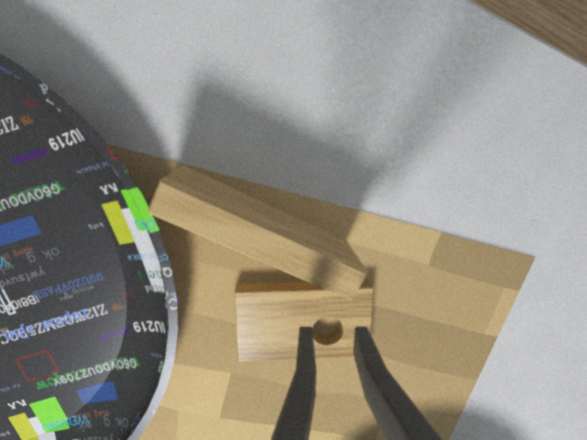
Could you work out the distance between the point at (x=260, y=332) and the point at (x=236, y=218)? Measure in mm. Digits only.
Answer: 82
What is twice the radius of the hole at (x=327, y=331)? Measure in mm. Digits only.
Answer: 18
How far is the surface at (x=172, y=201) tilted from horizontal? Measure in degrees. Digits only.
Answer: 0
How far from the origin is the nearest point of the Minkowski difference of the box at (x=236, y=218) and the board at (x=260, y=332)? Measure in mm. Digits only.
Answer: 11
